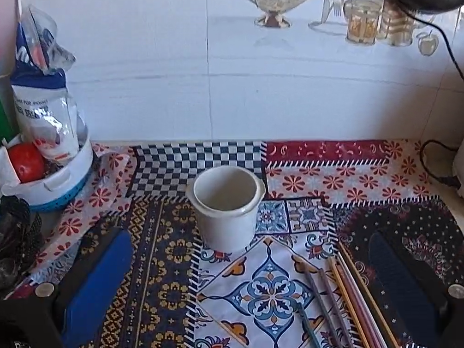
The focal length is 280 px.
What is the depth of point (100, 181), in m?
0.440
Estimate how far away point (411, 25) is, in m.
0.391
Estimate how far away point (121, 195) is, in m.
0.456
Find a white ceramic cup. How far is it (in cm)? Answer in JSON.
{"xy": [225, 195], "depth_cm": 38.8}
